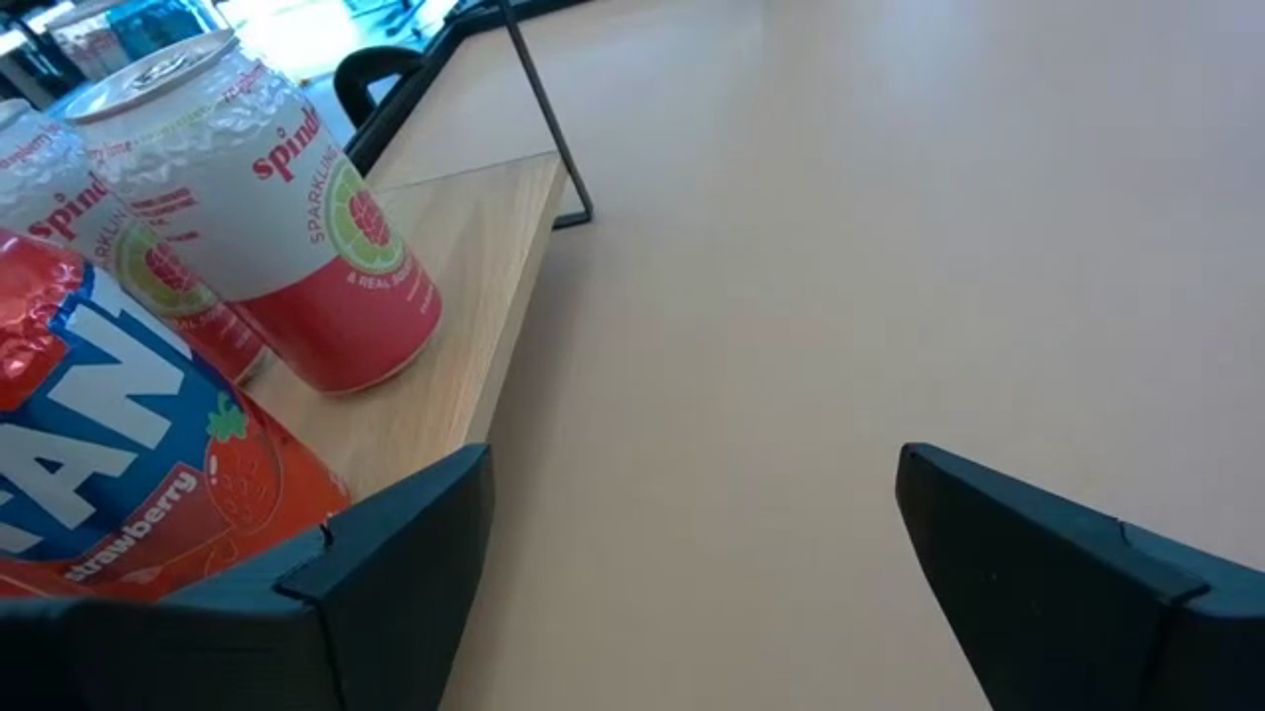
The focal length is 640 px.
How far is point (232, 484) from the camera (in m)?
0.165
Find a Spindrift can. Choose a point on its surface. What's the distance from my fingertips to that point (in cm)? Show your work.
Where the fingertips would meet: at (698, 475), depth ≈ 11.0 cm
Spindrift can: at (212, 147), depth ≈ 18.5 cm
Forward = object depth − fingertip depth = 18.5 − 11.0 = 7.5 cm
Right of the fingertips ≈ -13.4 cm
Down from the fingertips ≈ -8.2 cm
Total distance = √(forward² + right² + down²) = √(7.5² + (-13.4)² + (-8.2)²) = 17.4 cm
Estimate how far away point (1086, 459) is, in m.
0.204
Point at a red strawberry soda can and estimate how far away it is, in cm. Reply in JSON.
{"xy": [161, 480], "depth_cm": 14.9}
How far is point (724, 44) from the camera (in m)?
0.518
